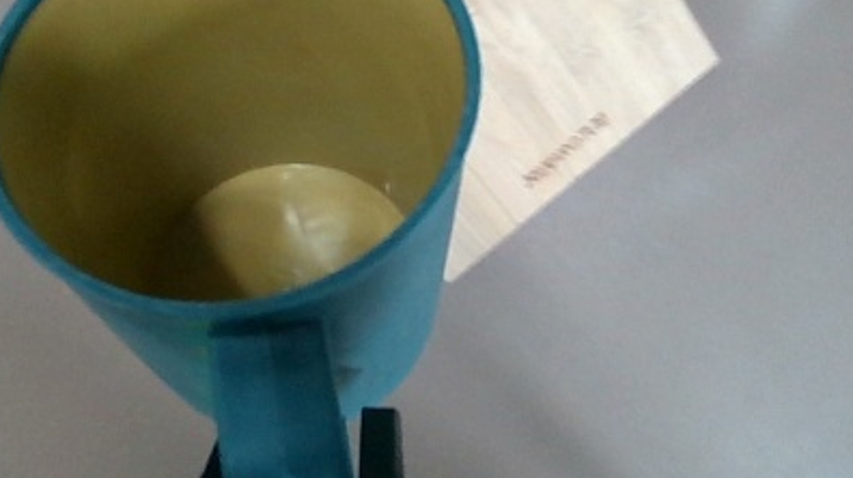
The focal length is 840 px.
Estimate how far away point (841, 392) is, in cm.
72.1
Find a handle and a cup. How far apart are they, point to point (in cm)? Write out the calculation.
Handle: at (283, 431), depth ≈ 11.7 cm
Cup: at (225, 97), depth ≈ 19.8 cm
Offset in the image plane ≈ 5.8 cm
Depth offset = 19.8 - 11.7 = 8.1 cm
Distance = √(offset in the image plane² + depth offset²) = √(5.8² + 8.1²) = 10.0 cm
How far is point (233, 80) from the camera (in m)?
0.194
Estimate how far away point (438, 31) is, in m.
0.150
